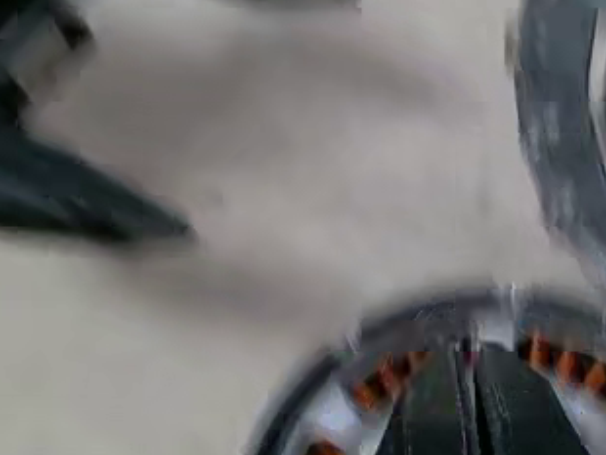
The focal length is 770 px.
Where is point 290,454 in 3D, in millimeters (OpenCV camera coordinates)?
(-2, 40, 136)

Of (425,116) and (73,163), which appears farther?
(425,116)

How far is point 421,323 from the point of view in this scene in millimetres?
138

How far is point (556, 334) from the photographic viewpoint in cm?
12.2

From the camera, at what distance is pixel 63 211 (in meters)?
0.150

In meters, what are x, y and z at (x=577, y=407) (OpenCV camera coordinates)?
(0.043, 0.028, 0.117)

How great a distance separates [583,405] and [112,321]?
4.89 inches

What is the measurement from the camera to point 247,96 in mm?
239

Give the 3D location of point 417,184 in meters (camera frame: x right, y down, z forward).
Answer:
(0.031, -0.011, 0.209)

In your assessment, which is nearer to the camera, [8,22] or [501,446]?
[501,446]

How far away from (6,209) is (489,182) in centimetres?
11.6

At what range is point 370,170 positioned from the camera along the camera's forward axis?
21.6 centimetres

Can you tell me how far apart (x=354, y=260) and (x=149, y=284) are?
54 mm

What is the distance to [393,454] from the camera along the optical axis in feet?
0.248

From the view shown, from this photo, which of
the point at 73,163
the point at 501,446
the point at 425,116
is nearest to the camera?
the point at 501,446

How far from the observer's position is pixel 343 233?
0.204 m

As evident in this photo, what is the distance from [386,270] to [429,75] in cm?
6.9

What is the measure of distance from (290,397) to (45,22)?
105mm

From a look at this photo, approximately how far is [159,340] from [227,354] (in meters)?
0.019

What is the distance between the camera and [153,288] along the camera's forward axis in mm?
205

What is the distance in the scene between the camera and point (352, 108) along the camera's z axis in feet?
0.755

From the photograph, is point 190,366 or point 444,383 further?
point 190,366

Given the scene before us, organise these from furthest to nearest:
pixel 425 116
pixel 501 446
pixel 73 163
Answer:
pixel 425 116 > pixel 73 163 > pixel 501 446
